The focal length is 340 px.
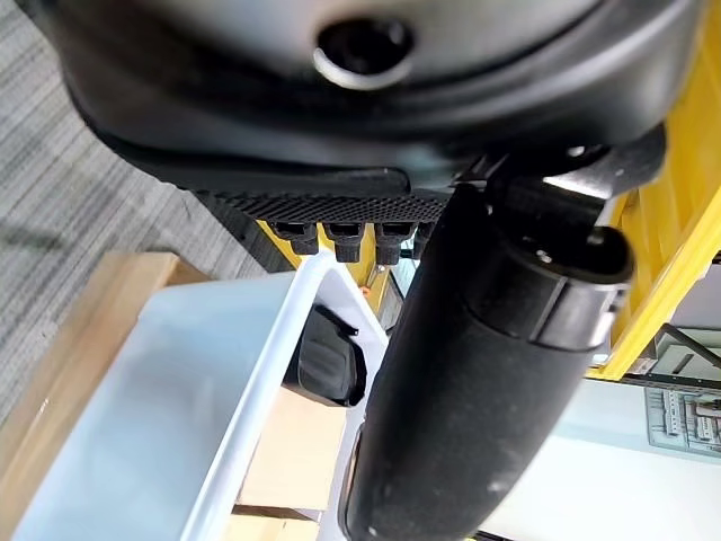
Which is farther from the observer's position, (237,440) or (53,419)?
(53,419)

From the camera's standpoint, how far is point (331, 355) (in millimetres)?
530

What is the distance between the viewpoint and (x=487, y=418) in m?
0.061

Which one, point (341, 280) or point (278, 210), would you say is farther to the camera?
point (341, 280)

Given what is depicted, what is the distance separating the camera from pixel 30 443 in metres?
0.417

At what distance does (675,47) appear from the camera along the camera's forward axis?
4.0 cm

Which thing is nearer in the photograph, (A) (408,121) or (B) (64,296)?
(A) (408,121)

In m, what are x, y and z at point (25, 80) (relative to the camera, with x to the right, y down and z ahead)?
(-0.506, -0.293, 0.470)

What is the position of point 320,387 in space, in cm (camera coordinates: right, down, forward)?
(-8.3, 15.3, 50.2)

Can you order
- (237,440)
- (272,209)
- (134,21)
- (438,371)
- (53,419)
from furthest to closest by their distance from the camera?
(53,419) → (237,440) → (272,209) → (438,371) → (134,21)

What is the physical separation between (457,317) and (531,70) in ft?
0.118

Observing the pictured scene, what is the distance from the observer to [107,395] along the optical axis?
1.329 feet

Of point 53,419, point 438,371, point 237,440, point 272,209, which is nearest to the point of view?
point 438,371

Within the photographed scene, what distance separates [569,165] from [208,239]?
802 millimetres

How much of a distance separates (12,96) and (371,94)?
699 millimetres

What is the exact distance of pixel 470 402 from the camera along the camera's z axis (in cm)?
6.0

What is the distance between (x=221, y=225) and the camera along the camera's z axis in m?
0.772

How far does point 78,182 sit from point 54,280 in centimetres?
15.9

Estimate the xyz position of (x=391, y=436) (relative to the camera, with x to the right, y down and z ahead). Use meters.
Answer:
(0.003, 0.031, 0.070)

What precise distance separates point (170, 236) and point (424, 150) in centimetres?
74.1

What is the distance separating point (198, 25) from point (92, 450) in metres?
0.486

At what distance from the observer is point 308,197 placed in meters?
0.077

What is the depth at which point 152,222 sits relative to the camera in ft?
2.085
